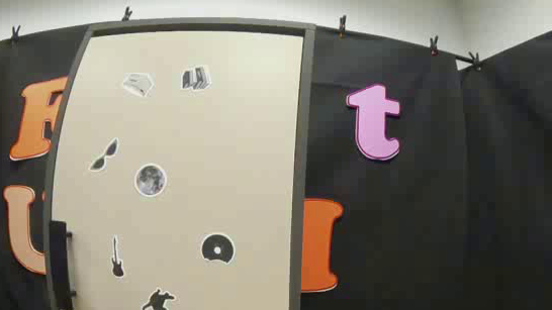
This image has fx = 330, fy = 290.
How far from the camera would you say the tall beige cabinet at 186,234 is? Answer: 0.426 m.
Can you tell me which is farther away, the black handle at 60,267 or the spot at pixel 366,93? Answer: The spot at pixel 366,93.
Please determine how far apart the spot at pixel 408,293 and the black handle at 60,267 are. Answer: 0.980 m.
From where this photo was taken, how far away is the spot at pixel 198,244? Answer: 0.424 m.
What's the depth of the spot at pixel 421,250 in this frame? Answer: 0.934 m.
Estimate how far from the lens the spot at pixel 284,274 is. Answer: 0.419 m.
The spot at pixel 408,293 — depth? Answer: 0.896 m.
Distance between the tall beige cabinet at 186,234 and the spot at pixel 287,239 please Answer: 0.142 m.
